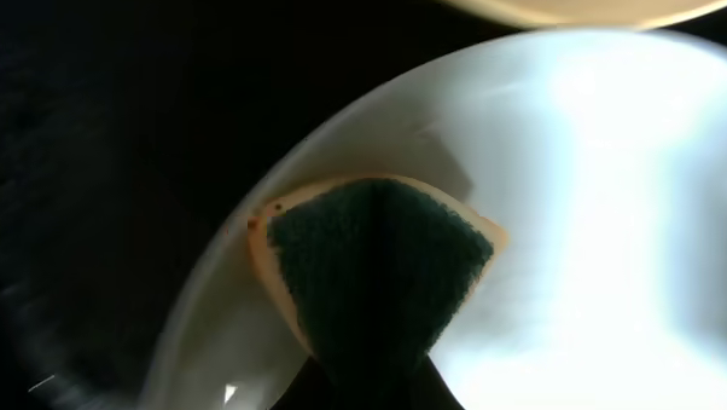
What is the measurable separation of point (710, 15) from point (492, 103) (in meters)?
0.068

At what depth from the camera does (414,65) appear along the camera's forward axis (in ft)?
0.294

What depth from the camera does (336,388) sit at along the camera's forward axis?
0.211ft

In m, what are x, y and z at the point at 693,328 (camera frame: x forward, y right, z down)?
(0.110, 0.094, 0.035)

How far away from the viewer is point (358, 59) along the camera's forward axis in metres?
0.087

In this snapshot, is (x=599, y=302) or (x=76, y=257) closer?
(x=76, y=257)

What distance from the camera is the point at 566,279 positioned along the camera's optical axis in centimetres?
10.3

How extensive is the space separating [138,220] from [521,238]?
3.50 inches

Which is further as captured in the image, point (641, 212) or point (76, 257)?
point (641, 212)

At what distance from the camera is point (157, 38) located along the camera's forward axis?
0.078 m

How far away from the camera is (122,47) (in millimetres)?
77

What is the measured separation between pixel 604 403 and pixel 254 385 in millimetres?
97

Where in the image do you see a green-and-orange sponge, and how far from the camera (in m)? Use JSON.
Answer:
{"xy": [376, 257], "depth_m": 0.072}

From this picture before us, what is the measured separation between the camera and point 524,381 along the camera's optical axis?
104 millimetres

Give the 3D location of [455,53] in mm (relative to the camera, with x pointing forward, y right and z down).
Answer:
(89, 21, -34)

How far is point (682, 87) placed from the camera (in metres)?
0.096

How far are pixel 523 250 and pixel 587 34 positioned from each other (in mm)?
53
